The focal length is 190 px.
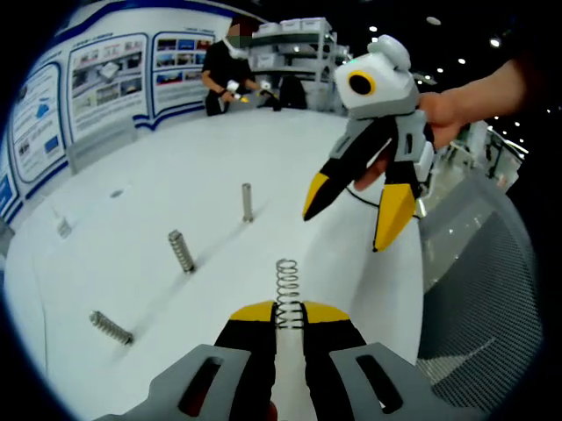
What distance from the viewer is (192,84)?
1.75 metres

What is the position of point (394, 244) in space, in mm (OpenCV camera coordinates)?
(169, 45, 247)

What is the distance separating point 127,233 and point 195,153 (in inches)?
13.78

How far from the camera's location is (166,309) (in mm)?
149

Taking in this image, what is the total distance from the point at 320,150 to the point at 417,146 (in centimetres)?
47.1

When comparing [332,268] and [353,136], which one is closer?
[353,136]

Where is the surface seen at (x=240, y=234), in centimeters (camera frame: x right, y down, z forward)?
(-6.0, 2.7, 24.7)

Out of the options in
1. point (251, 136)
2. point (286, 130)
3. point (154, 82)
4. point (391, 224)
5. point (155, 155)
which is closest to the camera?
point (391, 224)

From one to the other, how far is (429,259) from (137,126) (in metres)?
2.43

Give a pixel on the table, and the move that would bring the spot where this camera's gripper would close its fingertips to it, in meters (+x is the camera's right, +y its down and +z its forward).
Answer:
[176,167], offset (-0.285, -0.183, 0.300)

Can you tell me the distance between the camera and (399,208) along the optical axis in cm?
10.7

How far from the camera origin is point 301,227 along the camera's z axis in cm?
26.6

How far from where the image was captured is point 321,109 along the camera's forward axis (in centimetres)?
226.6

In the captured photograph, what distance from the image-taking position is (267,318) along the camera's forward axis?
84 mm

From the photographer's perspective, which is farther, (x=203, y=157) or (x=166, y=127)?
(x=166, y=127)

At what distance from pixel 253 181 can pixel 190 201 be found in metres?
0.13

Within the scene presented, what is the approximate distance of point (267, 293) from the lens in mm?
181

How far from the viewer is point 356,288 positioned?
0.622 feet
